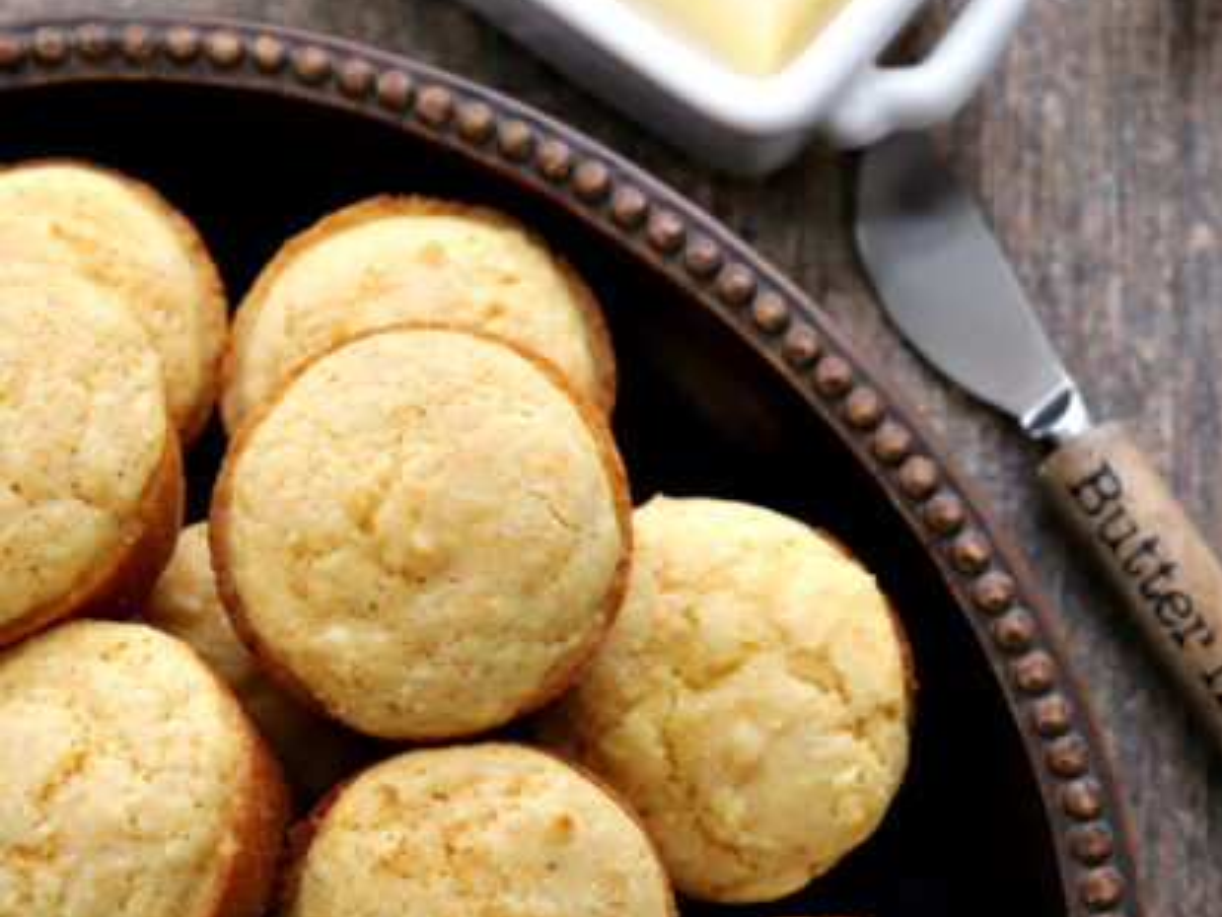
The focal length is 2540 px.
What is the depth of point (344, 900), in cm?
37.9
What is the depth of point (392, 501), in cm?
37.7
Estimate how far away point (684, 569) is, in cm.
40.7
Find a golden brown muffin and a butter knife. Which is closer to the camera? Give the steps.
Golden brown muffin: at (421, 533), depth ≈ 37.5 cm
Butter knife: at (1122, 519), depth ≈ 46.3 cm
Comparison: 37.5 < 46.3
Closer: golden brown muffin
